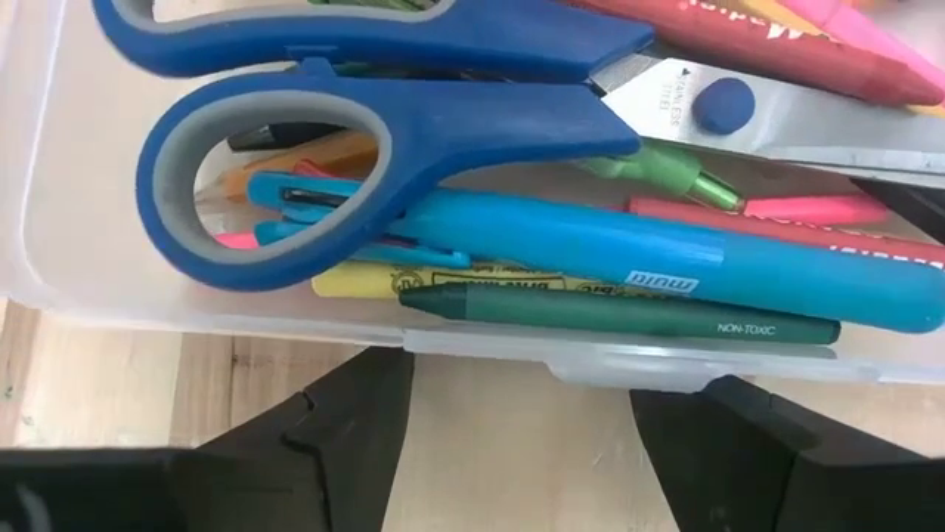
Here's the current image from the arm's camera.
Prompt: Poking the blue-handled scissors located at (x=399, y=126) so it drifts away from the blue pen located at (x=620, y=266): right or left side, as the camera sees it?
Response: right

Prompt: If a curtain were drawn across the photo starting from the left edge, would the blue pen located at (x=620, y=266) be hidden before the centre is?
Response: no

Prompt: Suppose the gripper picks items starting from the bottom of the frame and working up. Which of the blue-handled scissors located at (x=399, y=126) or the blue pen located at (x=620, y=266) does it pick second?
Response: the blue-handled scissors

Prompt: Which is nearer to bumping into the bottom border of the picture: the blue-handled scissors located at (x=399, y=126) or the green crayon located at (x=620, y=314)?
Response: the green crayon

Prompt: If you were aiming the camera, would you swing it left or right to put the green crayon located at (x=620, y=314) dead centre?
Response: right

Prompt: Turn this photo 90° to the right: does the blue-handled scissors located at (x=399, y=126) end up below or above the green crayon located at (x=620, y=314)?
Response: above

